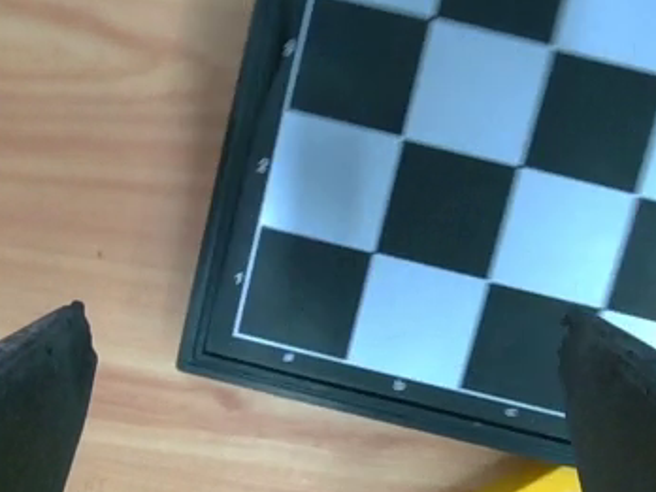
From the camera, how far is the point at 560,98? 9.3 inches
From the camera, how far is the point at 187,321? 10.0 inches
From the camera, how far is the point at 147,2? 10.2 inches
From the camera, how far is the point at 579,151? 9.4 inches
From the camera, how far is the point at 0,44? 10.4 inches
